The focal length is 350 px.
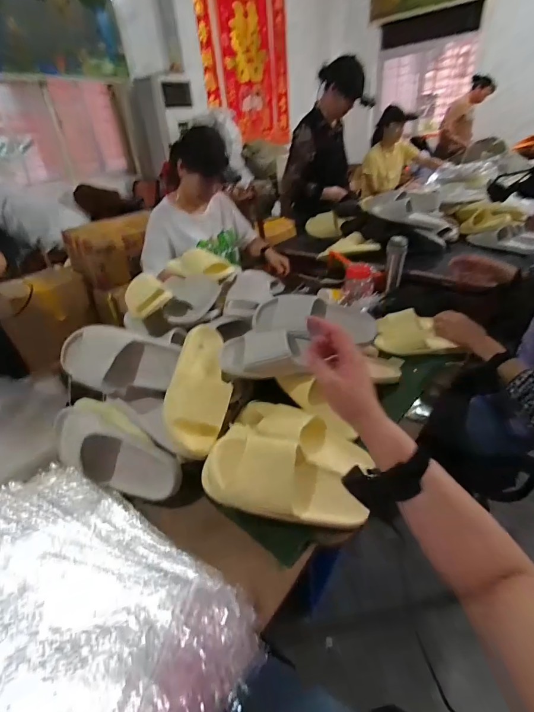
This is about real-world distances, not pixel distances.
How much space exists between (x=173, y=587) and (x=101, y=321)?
238.4cm

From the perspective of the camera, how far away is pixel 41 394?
32.67 inches

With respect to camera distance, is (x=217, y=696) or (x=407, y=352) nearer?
(x=217, y=696)

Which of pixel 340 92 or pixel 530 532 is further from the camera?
pixel 340 92

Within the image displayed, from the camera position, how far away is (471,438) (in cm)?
94.4

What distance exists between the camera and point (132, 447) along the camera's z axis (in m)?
0.625

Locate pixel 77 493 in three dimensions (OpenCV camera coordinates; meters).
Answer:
(-0.311, 0.225, 0.569)

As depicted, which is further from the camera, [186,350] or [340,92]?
[340,92]

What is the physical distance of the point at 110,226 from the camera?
2.459 m

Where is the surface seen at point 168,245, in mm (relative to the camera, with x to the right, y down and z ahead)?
(-422, -473, 1494)

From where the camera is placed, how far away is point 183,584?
0.457m

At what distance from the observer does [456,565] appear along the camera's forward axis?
38.0 cm

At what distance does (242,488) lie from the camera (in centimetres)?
53.5

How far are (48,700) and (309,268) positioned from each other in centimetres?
145.0

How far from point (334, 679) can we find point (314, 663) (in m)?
0.070

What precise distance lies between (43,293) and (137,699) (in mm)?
2400

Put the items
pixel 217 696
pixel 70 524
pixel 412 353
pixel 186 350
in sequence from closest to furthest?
1. pixel 217 696
2. pixel 70 524
3. pixel 186 350
4. pixel 412 353

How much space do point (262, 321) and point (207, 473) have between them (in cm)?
37.3

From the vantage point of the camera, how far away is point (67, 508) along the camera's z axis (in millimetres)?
546

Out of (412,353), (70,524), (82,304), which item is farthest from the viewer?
(82,304)

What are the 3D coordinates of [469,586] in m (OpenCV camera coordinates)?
(0.216, 0.246, 0.370)

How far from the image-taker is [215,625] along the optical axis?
43.6cm

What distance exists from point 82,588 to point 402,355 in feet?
3.068
